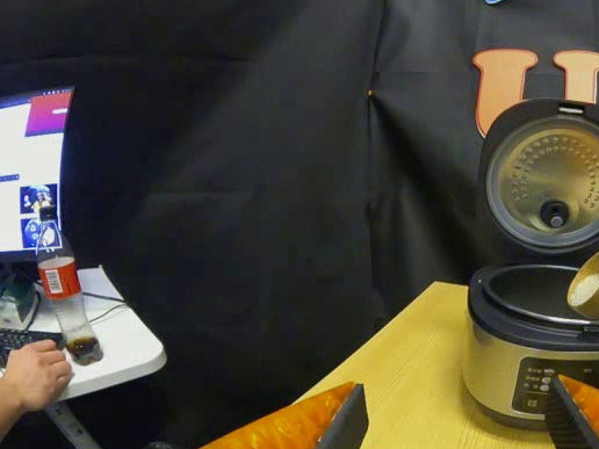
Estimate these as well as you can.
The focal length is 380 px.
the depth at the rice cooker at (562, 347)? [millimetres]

229 mm.

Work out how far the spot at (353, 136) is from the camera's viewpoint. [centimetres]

91.1 cm.

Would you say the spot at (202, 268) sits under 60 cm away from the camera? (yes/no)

No.

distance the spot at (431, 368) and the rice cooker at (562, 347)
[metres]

0.229 m.

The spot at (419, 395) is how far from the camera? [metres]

0.374 m.

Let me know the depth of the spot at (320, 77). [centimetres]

85.6 cm.

